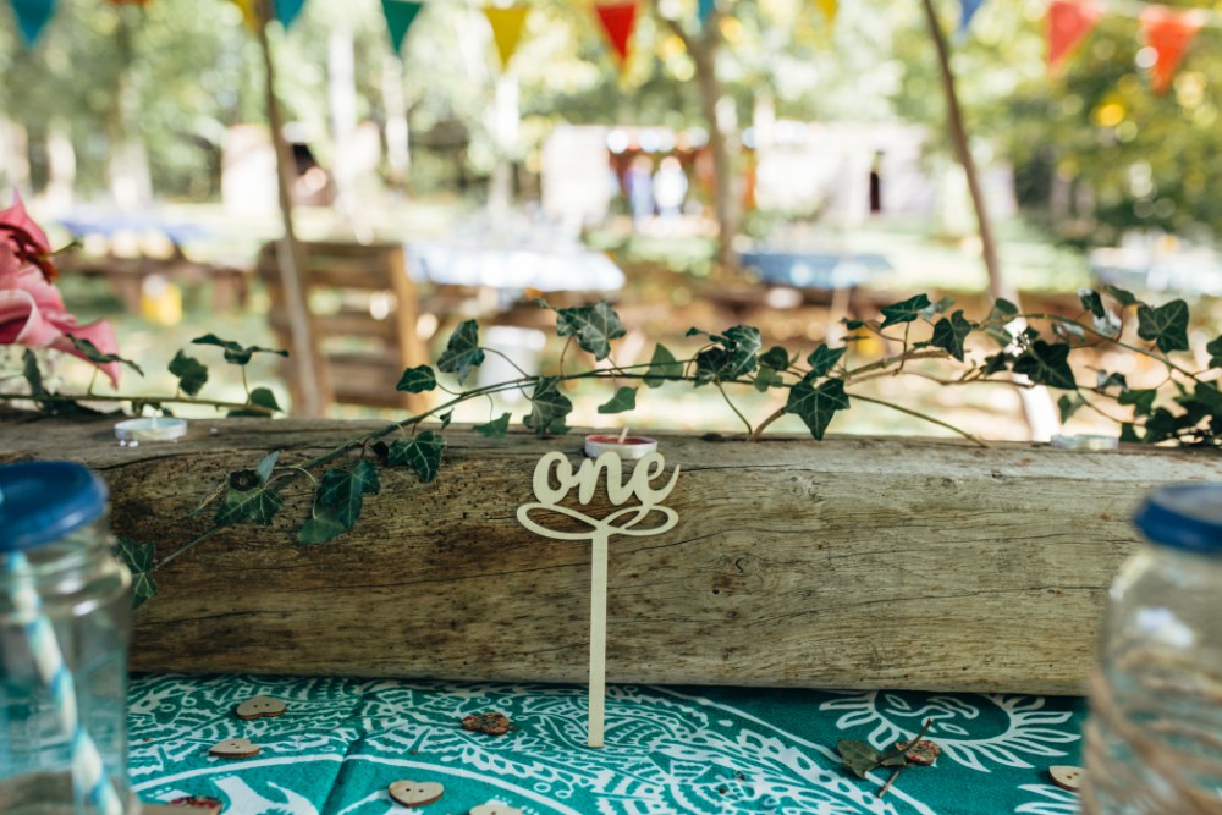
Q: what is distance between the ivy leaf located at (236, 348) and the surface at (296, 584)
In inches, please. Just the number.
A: 5.2
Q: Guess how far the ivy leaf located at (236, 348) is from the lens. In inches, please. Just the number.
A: 29.4
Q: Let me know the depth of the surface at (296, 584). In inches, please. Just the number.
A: 28.3
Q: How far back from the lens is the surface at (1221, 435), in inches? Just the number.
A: 31.0
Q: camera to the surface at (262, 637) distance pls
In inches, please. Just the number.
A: 28.7
